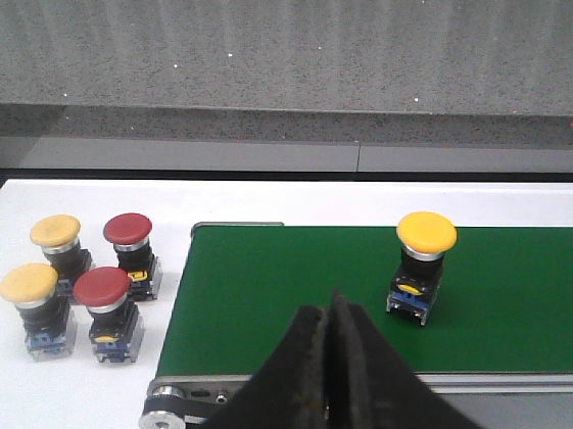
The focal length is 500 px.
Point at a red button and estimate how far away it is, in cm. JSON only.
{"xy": [128, 229], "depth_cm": 41.8}
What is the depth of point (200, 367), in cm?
32.3
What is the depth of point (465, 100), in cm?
57.7
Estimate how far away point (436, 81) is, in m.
0.62
